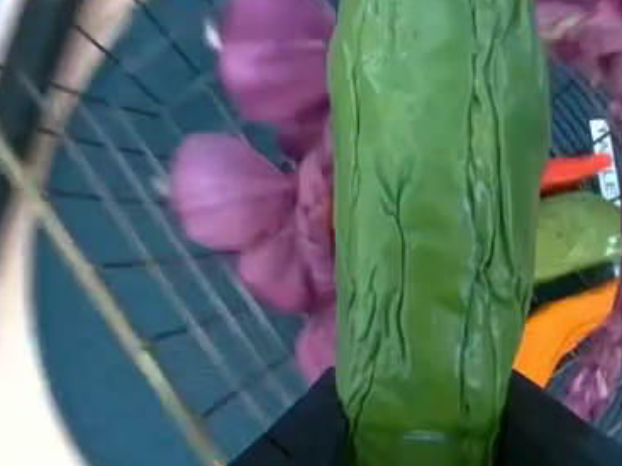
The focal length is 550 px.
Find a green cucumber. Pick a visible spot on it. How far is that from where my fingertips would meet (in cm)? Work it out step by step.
Where the fingertips would meet: at (405, 391), depth ≈ 11.0 cm
Green cucumber: at (426, 239), depth ≈ 7.9 cm
Forward = object depth - fingertip depth = 7.9 - 11.0 = -3.1 cm
Right of the fingertips ≈ 0.0 cm
Down from the fingertips ≈ -2.7 cm
Total distance = √(forward² + right² + down²) = √((-3.1)² + 0.0² + (-2.7)²) = 4.1 cm
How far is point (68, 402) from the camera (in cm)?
29.6
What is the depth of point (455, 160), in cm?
7.8
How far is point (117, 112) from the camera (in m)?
0.290
